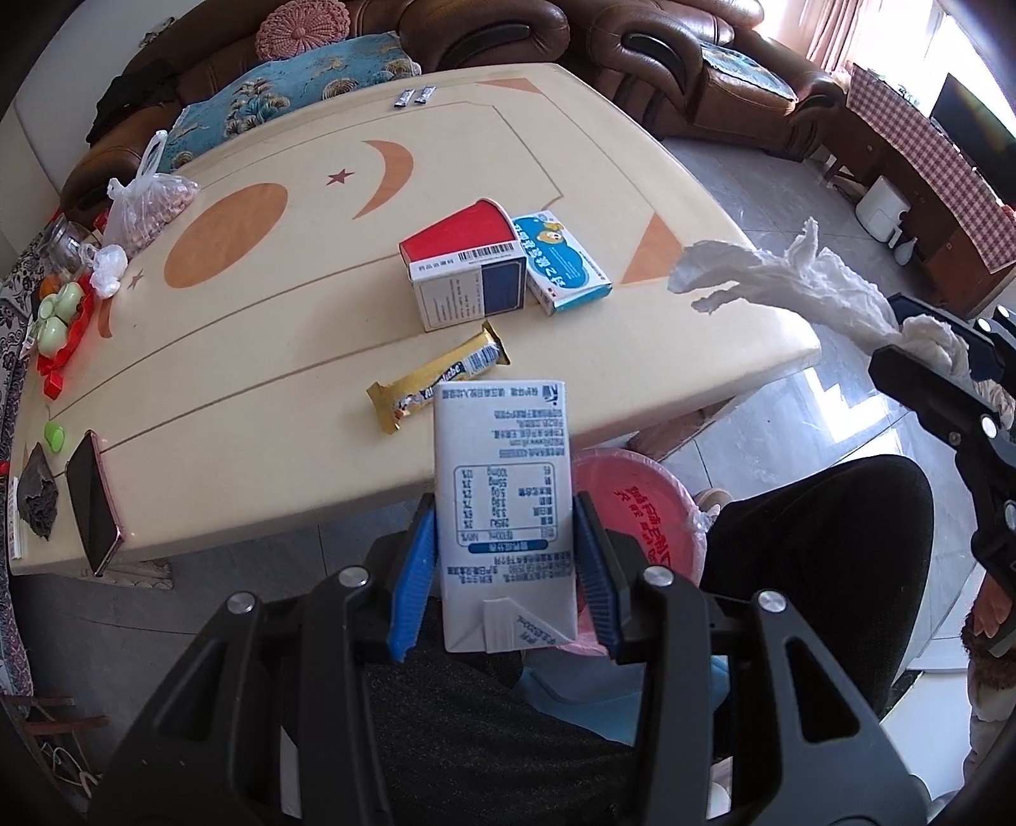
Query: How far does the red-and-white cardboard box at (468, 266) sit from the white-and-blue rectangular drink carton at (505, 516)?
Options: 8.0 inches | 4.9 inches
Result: 8.0 inches
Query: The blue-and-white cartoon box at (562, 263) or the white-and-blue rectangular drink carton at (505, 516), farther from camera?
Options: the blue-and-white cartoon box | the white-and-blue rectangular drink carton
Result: the blue-and-white cartoon box
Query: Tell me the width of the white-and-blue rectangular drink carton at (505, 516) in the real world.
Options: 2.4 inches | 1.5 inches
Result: 1.5 inches
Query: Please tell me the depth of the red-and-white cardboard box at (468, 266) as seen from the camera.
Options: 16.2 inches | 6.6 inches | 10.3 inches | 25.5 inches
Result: 10.3 inches
